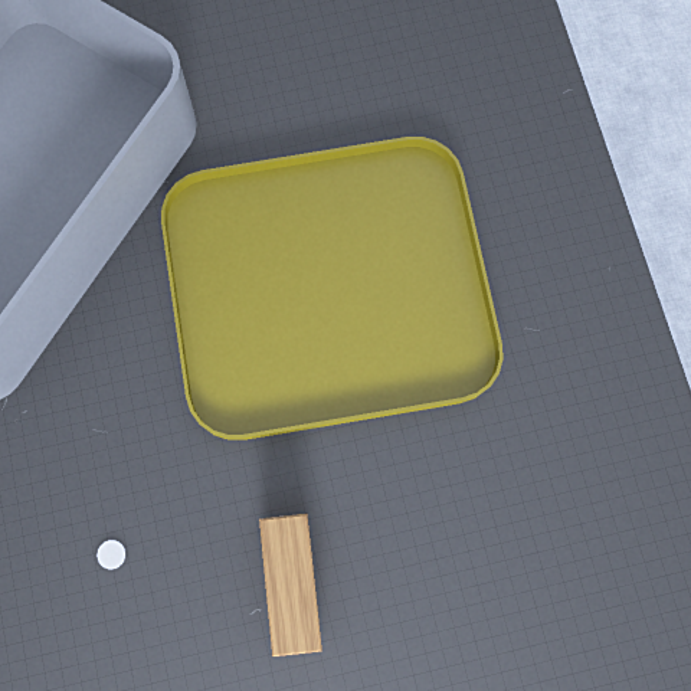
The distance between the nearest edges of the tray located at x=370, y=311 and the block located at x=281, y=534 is 2.1 inches.
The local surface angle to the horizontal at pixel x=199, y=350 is 0°.
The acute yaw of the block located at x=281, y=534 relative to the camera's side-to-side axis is 83°.
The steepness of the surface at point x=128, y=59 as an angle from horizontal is 90°.
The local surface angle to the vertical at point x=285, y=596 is 90°.
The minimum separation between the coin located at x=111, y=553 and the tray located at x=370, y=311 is 3.7 inches.
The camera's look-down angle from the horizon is 78°.
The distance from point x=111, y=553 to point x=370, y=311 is 9.6 inches.
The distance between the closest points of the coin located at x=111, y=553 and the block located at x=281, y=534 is 3.7 inches.
